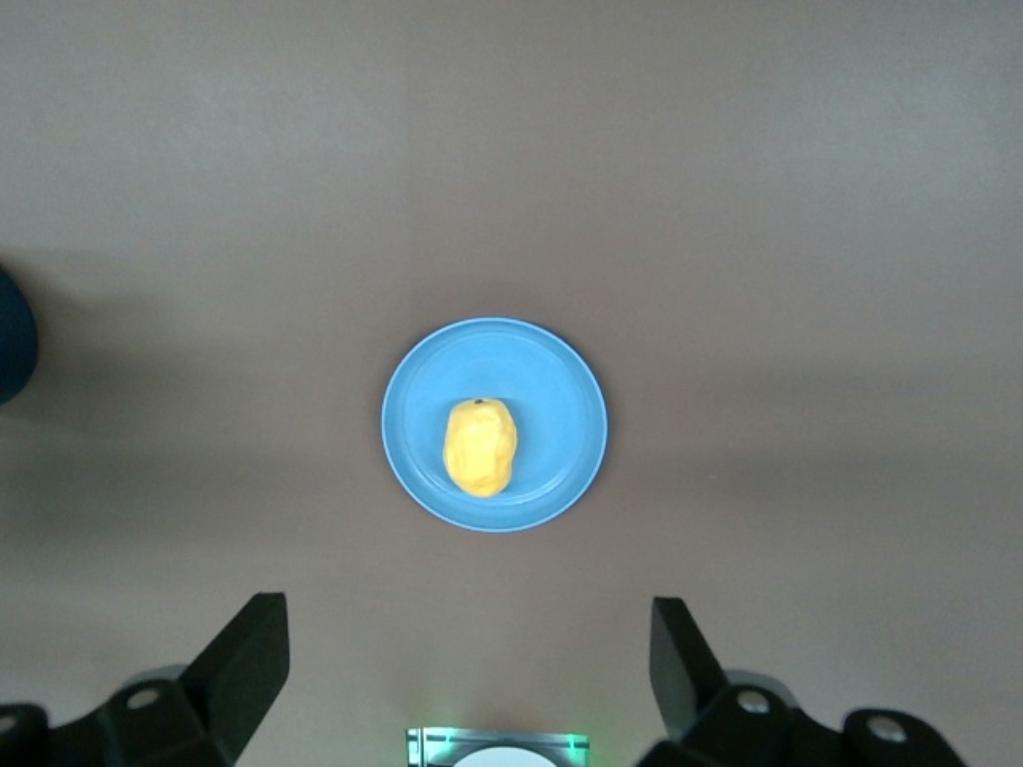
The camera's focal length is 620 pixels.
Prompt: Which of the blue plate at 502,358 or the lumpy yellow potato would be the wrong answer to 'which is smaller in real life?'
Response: the blue plate

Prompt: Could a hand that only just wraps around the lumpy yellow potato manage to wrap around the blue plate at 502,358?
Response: no

